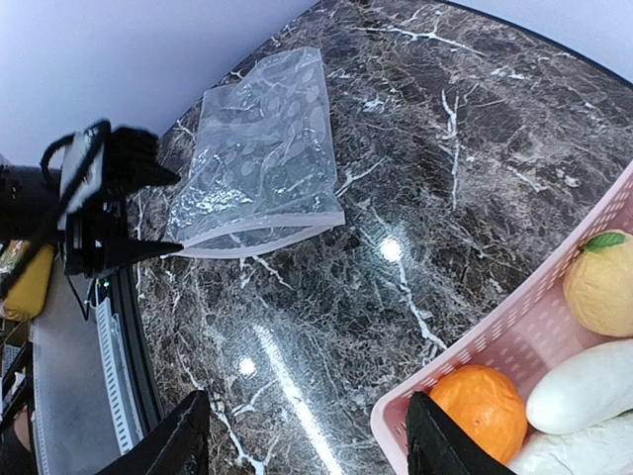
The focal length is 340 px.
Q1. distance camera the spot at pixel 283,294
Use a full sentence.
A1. In camera coordinates, the spot at pixel 283,294 has a depth of 364 millimetres.

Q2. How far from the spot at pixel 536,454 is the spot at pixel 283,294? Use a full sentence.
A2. The real-world distance between the spot at pixel 283,294 and the spot at pixel 536,454 is approximately 286 millimetres.

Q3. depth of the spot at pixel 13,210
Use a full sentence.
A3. The camera's distance to the spot at pixel 13,210 comes out to 171 millimetres.

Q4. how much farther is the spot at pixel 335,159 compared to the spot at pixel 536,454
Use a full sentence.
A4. The spot at pixel 335,159 is farther from the camera than the spot at pixel 536,454 by 251 millimetres.

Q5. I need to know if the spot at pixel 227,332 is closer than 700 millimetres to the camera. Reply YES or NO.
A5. YES

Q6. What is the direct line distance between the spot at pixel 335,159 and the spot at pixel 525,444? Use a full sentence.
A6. In the real scene, the spot at pixel 335,159 and the spot at pixel 525,444 are separated by 356 millimetres, point to point.

